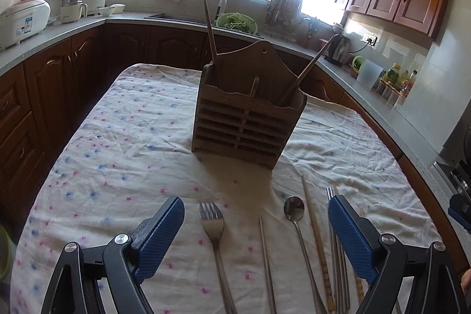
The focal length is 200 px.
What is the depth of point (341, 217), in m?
0.093
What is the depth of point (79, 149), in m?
0.234
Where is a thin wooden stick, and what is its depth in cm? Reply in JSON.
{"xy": [298, 80], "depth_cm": 31.0}
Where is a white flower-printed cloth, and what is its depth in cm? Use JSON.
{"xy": [129, 156], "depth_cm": 26.5}
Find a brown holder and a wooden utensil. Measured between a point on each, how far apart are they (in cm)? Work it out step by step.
Brown holder: pixel (241, 121), depth ≈ 29.0 cm
Wooden utensil: pixel (310, 212), depth ≈ 29.1 cm
Difference across the image ≈ 17.2 cm
Depth difference = 29.1 − 29.0 = 0.1 cm
Distance = √(difference across the image² + depth difference²) = √(17.2² + 0.1²) = 17.2 cm
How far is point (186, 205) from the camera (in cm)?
24.0
